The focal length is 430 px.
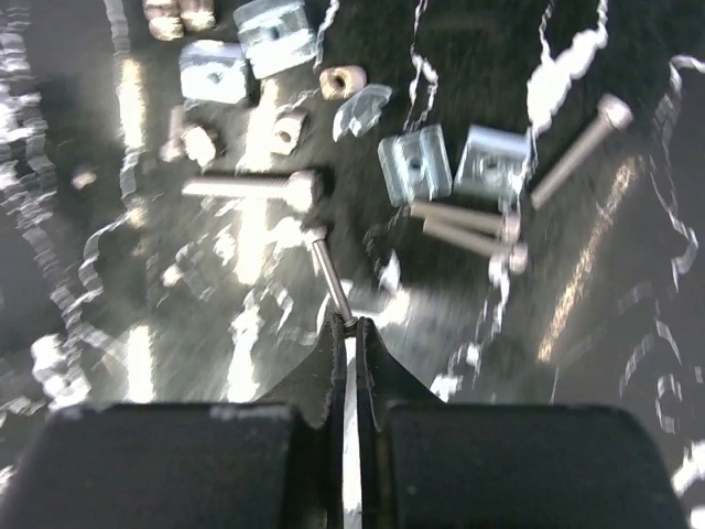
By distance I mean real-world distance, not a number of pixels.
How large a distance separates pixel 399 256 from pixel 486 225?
0.105 ft

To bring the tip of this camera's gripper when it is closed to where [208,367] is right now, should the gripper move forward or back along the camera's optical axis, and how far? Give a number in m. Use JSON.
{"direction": "forward", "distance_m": 0.047}

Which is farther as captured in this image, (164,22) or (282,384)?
(164,22)

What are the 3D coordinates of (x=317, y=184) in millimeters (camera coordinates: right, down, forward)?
(-13, -28, 144)

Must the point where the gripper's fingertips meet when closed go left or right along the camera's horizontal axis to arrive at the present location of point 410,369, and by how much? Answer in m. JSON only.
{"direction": "right", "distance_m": 0.024}

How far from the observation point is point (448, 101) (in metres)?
0.131

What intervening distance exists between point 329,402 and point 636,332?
0.421ft

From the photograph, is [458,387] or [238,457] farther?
[458,387]

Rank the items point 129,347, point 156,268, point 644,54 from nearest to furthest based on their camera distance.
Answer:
point 644,54 < point 156,268 < point 129,347

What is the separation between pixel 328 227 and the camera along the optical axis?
6.13 inches

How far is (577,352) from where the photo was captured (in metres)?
0.159

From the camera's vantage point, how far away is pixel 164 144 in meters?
0.153

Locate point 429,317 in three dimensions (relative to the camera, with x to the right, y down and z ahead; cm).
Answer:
(2.7, 1.9, 16.4)

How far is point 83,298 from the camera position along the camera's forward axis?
0.192 metres

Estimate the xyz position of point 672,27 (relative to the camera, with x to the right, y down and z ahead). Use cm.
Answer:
(8.4, -6.4, 11.3)

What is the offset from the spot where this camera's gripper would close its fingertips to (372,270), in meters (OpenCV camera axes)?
(0.008, -0.019, 0.011)

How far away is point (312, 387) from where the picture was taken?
3.36 inches

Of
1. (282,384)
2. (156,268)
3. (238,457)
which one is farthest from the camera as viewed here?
(156,268)

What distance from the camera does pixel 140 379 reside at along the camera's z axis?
0.682 feet

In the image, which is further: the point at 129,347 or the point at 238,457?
the point at 129,347

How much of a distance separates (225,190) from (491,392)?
13.0 cm

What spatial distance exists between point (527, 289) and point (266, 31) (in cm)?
11.9

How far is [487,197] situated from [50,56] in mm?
157

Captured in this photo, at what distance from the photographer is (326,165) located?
14.6cm

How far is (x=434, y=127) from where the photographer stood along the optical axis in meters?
0.135

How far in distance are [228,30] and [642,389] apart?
19.2 cm

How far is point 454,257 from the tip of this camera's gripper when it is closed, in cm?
4.3
